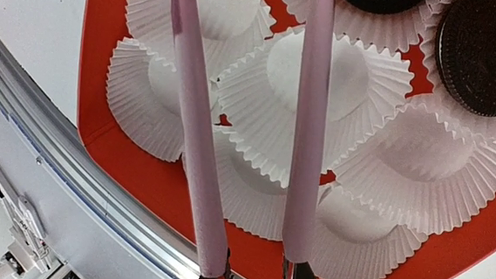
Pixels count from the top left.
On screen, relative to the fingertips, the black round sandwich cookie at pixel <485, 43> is higher.
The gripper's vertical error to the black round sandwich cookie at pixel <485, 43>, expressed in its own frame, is 73 mm up.
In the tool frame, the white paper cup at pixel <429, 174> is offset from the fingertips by 81 mm right, 7 mm up and 34 mm forward.
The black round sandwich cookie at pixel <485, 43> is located 109 mm from the end effector's fingertips.
